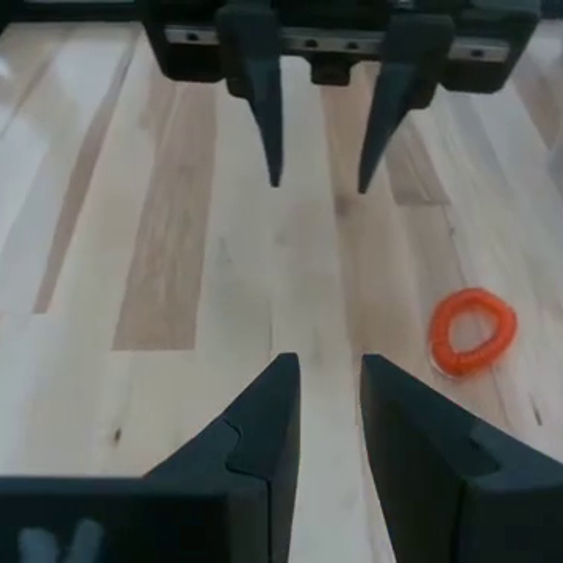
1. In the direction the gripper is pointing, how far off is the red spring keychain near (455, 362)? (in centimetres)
14.4 cm more.
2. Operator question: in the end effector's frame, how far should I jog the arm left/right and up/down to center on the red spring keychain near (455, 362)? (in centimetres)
Go 8.2 cm right and 7.8 cm down.
